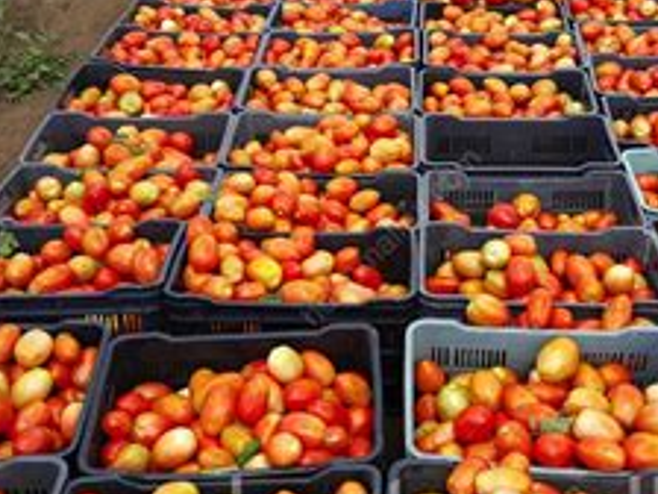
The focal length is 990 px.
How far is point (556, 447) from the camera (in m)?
2.523
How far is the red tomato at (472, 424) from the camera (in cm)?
258.4
